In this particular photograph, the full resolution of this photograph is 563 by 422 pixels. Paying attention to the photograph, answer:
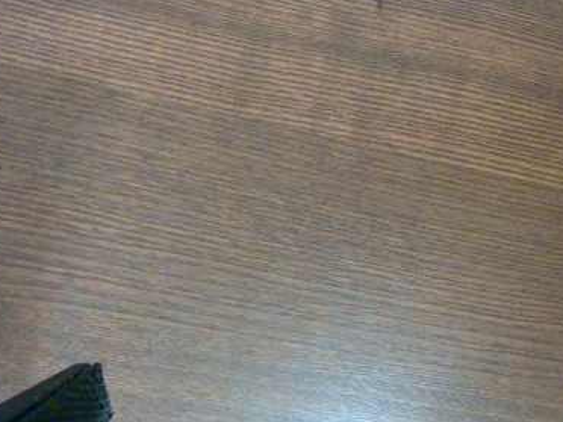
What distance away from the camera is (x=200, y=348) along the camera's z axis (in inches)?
9.71

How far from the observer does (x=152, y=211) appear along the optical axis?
245 millimetres

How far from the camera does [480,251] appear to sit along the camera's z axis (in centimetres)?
25.4

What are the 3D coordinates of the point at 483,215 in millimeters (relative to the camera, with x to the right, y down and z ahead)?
(109, 2, 254)

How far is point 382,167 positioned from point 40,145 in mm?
164

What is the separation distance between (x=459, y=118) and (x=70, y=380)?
22.4 cm

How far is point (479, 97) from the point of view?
253 mm

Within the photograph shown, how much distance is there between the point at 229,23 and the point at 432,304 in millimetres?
177

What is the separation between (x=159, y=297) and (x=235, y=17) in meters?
0.142

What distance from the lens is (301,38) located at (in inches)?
9.73

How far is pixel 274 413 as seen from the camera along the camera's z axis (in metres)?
0.249

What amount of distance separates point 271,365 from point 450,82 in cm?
17.4

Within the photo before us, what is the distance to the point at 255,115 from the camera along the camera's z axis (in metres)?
0.246

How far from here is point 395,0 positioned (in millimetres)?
250

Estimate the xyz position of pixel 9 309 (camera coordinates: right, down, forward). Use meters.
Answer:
(-0.125, 0.046, 0.242)

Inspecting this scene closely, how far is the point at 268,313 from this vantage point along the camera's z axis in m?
0.248

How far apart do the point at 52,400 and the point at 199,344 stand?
0.551 ft

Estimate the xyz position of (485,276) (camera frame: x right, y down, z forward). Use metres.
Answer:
(0.110, 0.035, 0.254)
